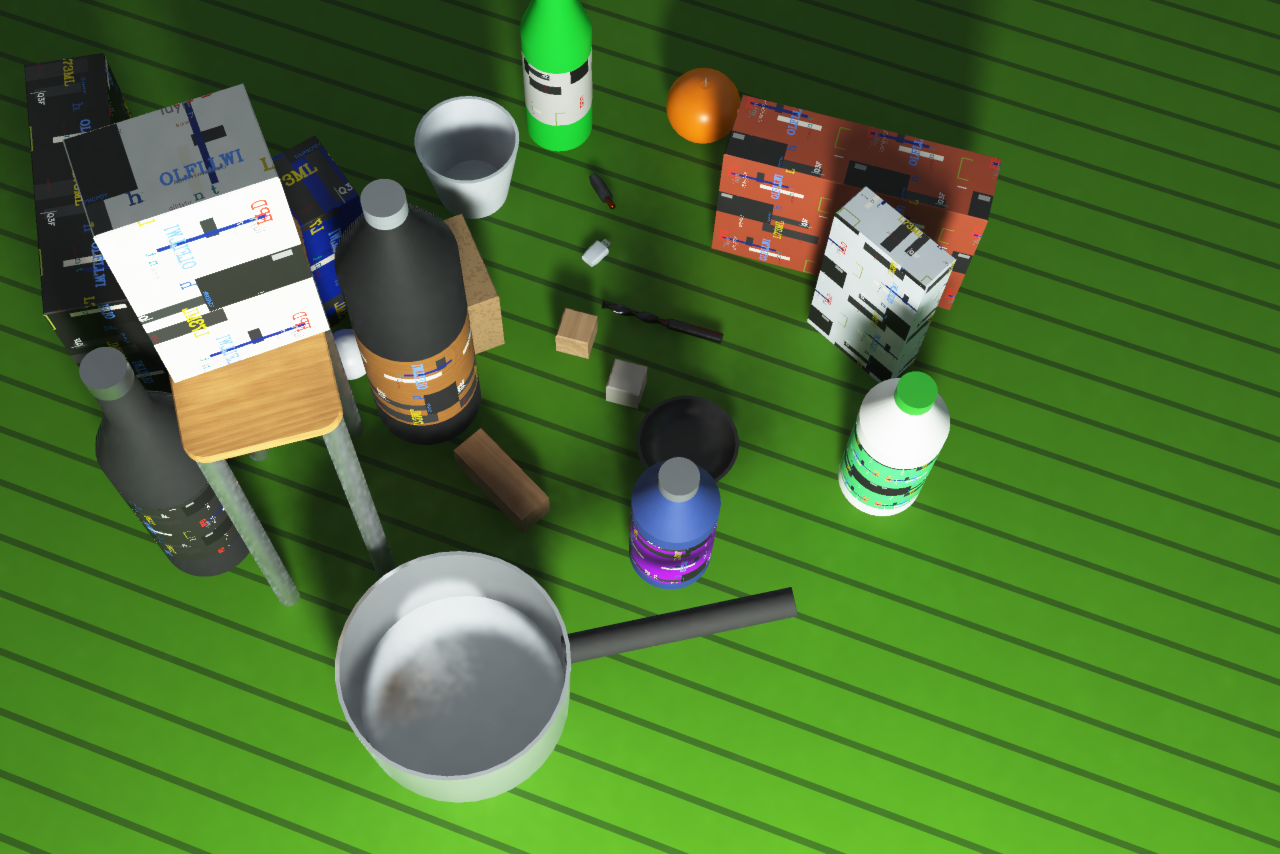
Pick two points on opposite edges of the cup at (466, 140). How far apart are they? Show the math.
Physical size ≈ 10.1 cm
Edge pixels: (445, 100), (500, 205)
Apparent size = √((500 − 445)² + (205 − 100)²) = 119 px
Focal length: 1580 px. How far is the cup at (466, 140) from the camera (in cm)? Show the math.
Distance = focal length × physical size ÷ apparent size = 1580 × 10.1 ÷ 119 = 134.1 cm
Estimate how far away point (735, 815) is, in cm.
119.7
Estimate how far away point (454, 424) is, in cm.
129.6
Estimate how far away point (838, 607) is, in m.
1.265
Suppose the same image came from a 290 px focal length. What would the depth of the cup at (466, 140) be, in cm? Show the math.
Distance = focal length × physical size ÷ apparent size = 290 × 10.1 ÷ 119 = 24.6 cm
